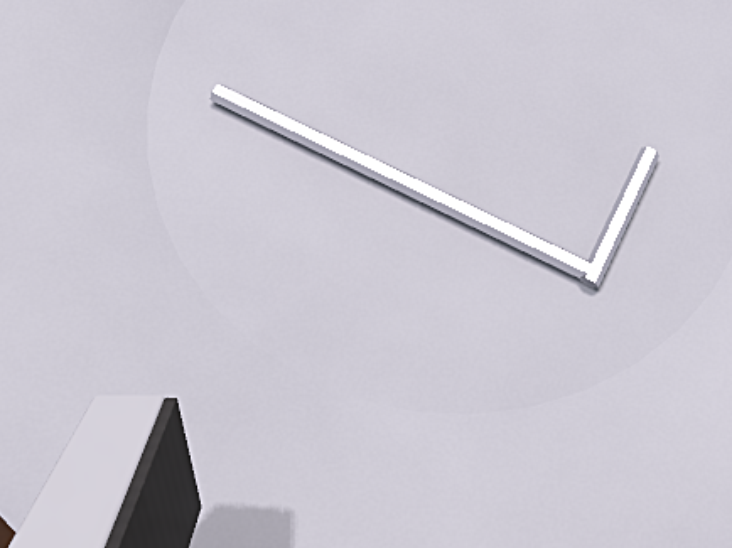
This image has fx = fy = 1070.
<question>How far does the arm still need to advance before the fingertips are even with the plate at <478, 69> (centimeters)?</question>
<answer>approximately 9.2 cm</answer>
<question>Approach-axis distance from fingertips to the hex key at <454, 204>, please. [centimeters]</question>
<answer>approximately 6.3 cm</answer>
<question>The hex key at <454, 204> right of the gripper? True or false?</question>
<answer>false</answer>
